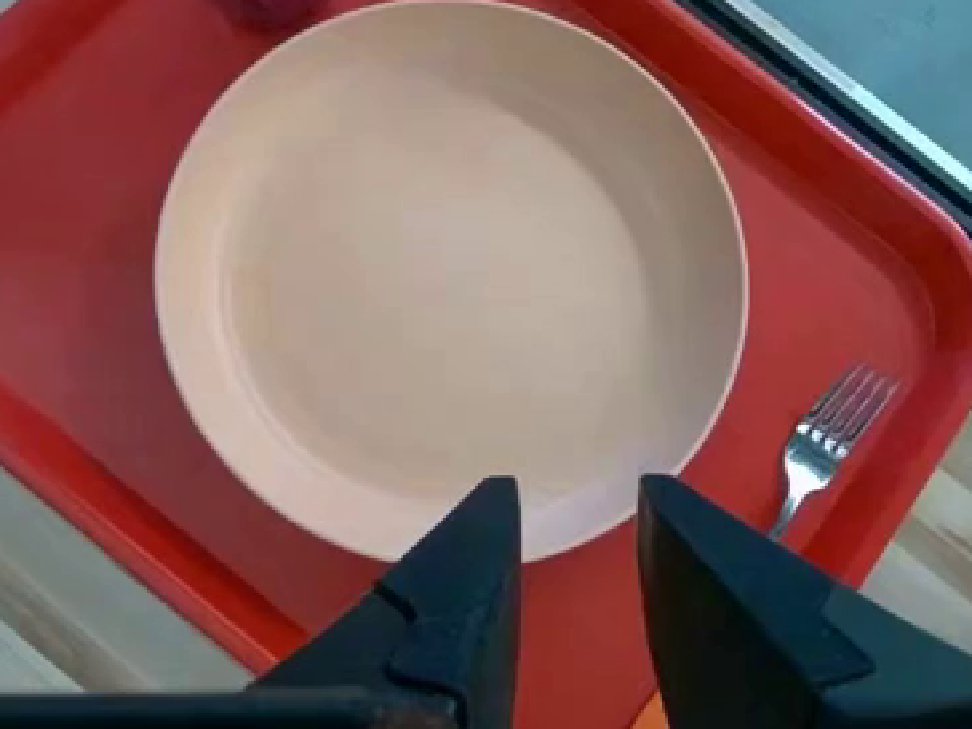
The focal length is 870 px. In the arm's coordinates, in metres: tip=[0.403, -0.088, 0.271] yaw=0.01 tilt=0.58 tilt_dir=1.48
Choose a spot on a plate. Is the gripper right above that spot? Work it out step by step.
Plate: pixel (455, 284)
Going straight down, the gripper lands at: (487, 546)
Error right in the picture: about -0.016 m
Error up in the picture: about 0.117 m
Picture right, in the arm's axes = (cos(yaw), sin(yaw)) = (cos(0.01), sin(0.01)) = (1.000, 0.010)
Picture up, in the arm's axes = (-sin(yaw), cos(yaw)) = (-0.010, 1.000)
Move = error right * picture right + error up * picture up = -0.016 * (1.000, 0.010) + 0.117 * (-0.010, 1.000) = (-0.017, 0.117) m
Goal = tip + move = (0.403, -0.088) + (-0.017, 0.117) = (0.386, 0.029) m
Distance to move = sqrt((-0.017)^2 + 0.117^2) = 0.118 m
Lined up (within 0.02 m)? 0.118 >= 0.02, so no
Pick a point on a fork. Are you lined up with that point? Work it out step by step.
Fork: pixel (847, 409)
Going straight down, the gripper lands at: (487, 546)
Error right in the picture: about 0.172 m
Error up in the picture: about 0.063 m
Picture right, in the arm's axes = (cos(yaw), sin(yaw)) = (cos(0.01), sin(0.01)) = (1.000, 0.010)
Picture up, in the arm's axes = (-sin(yaw), cos(yaw)) = (-0.010, 1.000)
Move = error right * picture right + error up * picture up = 0.172 * (1.000, 0.010) + 0.063 * (-0.010, 1.000) = (0.171, 0.065) m
Goal = tip + move = (0.403, -0.088) + (0.171, 0.065) = (0.574, -0.023) m
Distance to move = sqrt(0.171^2 + 0.065^2) = 0.183 m
Lined up (within 0.02 m)? 0.183 >= 0.02, so no
